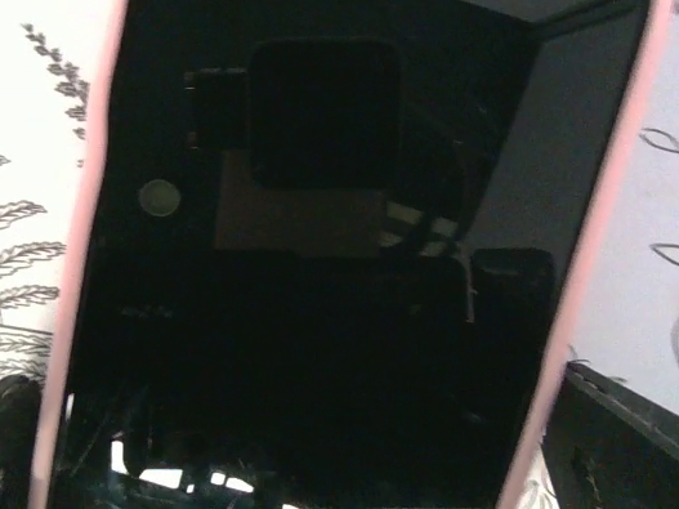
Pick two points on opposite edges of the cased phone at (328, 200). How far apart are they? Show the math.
Real size ≈ 8.6 cm
Endpoints: (84, 162), (598, 244)
Apparent size = √((598 - 84)² + (244 - 162)²) = 520 px
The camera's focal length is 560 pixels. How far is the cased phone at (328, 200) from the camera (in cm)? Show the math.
Distance from the camera = focal length × real size / apparent size = 560 × 8.6 / 520 = 9.3 cm
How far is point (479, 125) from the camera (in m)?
0.087
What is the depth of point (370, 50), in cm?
8.5
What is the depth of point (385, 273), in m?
0.089
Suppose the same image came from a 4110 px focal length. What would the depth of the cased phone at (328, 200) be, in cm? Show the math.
Distance from the camera = focal length × real size / apparent size = 4110 × 8.6 / 520 = 68.0 cm
